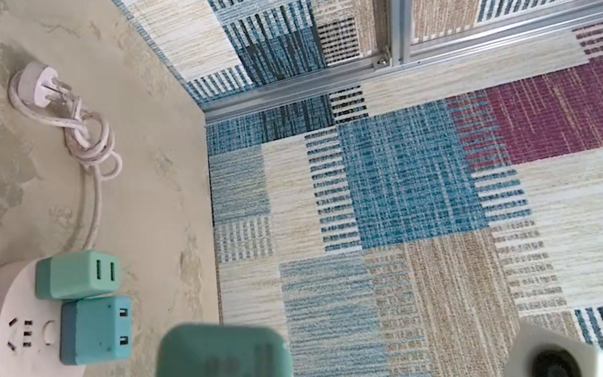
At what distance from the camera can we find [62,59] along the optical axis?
42.2 centimetres

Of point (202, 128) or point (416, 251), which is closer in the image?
point (416, 251)

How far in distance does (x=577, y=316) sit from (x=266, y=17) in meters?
0.59

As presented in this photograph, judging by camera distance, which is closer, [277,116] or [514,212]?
[514,212]

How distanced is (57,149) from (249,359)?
378mm

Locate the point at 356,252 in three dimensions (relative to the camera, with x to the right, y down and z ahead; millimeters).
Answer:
(81, 93, 798)

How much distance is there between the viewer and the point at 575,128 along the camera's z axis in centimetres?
78.4

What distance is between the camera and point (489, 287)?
2.460 feet

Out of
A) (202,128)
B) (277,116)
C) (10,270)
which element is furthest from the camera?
(277,116)

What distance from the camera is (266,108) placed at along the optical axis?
2.934ft

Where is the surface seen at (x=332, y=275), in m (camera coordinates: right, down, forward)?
(0.042, 0.130, 0.796)

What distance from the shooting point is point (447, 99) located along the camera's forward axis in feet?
2.73

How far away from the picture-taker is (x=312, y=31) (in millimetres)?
757

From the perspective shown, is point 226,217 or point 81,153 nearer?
point 81,153

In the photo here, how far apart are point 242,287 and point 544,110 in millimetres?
564

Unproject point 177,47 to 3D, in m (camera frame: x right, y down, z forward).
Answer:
(-0.210, -0.219, 0.716)

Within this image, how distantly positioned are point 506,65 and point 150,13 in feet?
1.97

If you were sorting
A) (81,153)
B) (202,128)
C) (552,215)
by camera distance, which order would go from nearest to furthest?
(81,153) < (552,215) < (202,128)

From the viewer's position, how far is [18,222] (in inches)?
13.16

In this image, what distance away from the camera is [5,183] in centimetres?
32.4

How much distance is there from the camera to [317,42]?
0.79 metres

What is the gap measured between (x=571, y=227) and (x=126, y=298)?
656mm

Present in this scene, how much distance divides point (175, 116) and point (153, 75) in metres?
0.08
